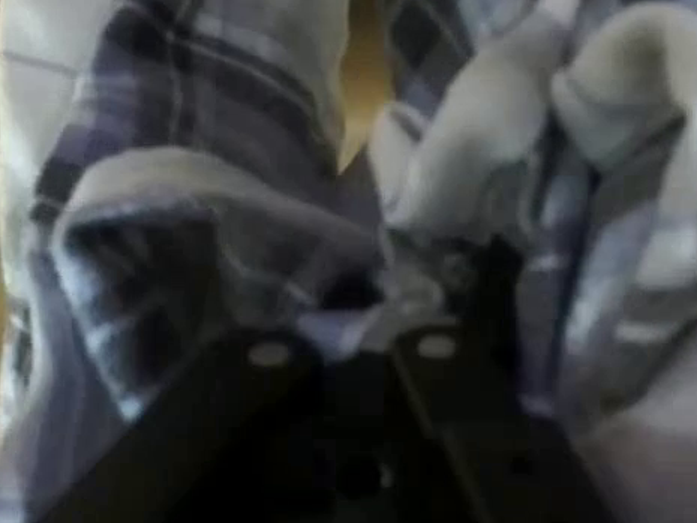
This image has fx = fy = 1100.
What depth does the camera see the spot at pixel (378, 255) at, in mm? 153
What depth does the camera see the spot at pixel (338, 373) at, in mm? 127
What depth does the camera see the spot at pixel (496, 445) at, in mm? 101
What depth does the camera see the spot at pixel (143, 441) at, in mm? 110
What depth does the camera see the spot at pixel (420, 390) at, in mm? 115
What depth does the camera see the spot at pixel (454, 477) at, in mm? 97
